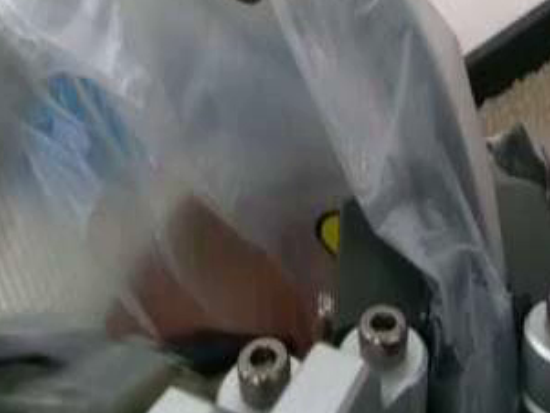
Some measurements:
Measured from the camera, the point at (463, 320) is 9.4 centimeters away.
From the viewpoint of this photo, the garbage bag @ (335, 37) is 10.5 centimeters away.
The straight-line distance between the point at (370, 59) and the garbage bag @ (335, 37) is 0.7 centimeters.
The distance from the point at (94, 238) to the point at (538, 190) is 11.7 centimeters.
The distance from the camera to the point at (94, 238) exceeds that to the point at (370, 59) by 6.6 centimeters.
